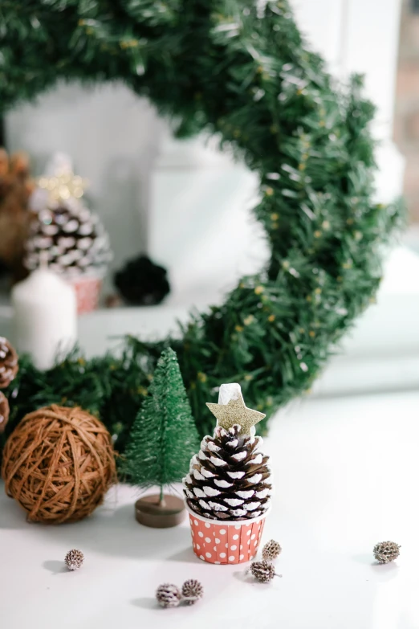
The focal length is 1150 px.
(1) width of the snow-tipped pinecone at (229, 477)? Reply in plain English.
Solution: My estimate is 5.5 centimetres.
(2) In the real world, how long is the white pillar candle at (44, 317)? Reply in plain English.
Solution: I make the white pillar candle at (44, 317) about 8.4 centimetres.
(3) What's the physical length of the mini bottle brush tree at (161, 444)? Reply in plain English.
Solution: My estimate is 12.7 centimetres.
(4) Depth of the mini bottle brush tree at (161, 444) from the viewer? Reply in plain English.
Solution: It's roughly 81.1 centimetres from the lens.
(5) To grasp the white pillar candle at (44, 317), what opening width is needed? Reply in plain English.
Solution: Roughly 5.3 centimetres.
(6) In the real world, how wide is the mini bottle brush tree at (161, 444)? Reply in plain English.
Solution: That'd be about 4.9 centimetres.
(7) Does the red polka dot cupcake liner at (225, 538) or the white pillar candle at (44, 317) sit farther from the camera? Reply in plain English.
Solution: Farther: the white pillar candle
